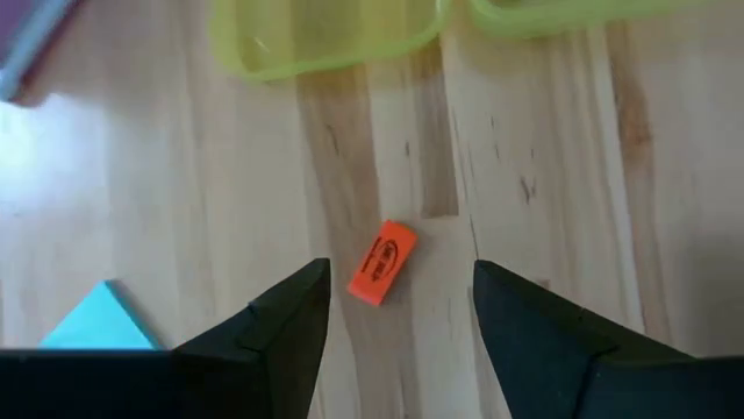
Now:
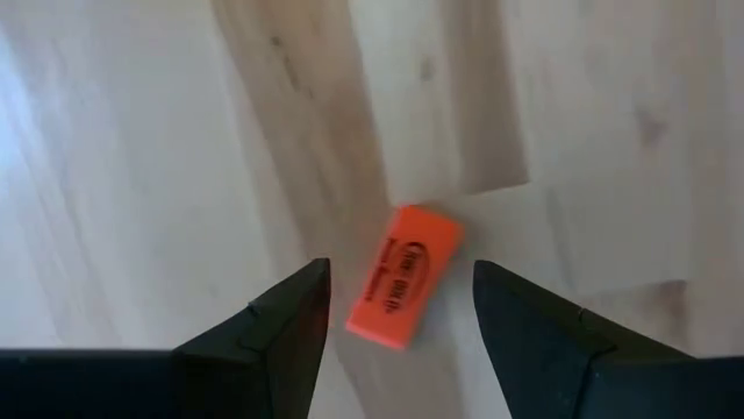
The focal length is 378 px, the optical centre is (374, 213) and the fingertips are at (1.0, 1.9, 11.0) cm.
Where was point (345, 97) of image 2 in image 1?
[363, 160]
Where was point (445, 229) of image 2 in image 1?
[408, 236]
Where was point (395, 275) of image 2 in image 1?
[379, 258]
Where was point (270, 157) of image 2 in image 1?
[318, 190]
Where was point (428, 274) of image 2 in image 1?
[397, 260]
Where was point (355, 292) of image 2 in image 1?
[355, 267]
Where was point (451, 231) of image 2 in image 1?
[411, 237]
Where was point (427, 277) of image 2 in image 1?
[396, 262]
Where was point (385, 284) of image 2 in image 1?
[372, 263]
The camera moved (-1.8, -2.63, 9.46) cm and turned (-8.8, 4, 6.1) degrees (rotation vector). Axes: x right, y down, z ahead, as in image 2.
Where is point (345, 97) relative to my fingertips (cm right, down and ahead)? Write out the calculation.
Match in image 1: (363, 160)
Lens distortion: small, but the point shifts too little to triangulate reliably
Depth: about 12.0 cm
Right of the camera = (x - centre x) * depth / focal length = (345 - 374) * 12.0 / 378 = -0.9 cm
Down from the camera = (y - centre y) * depth / focal length = (97 - 213) * 12.0 / 378 = -3.7 cm
Offset = (right, down, depth) - fingertips = (-0.9, -3.7, 12.0) - (1.0, 1.9, 11.0) = (-1.9, -5.6, 1.0) cm
Between the fingers? no
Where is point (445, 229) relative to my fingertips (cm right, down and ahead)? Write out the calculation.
Match in image 1: (408, 236)
Lens distortion: small
Without the rotation = (408, 236) rotated by (8.8, -4, -6.1) degrees = (381, 176)
Shift in x = 381 - 445 = -64 px
Pixels from centre = 381 - 374 = 7 px
Depth = (focal length * move right - pixels from centre * move ahead) / shift = (378 * (-1.8) - 7 * 9.46) / (-64) = (-680.4 - 66.22) / (-64) = -746.62 / (-64) = 11.7 cm
Right of the camera = (x - centre x) * depth / focal length = (445 - 374) * 11.7 / 378 = 2.2 cm
Down from the camera = (y - centre y) * depth / focal length = (229 - 213) * 11.7 / 378 = 0.5 cm
Offset = (right, down, depth) - fingertips = (2.2, 0.5, 11.7) - (1.0, 1.9, 11.0) = (1.2, -1.4, 0.7) cm
Between the fingers? maybe
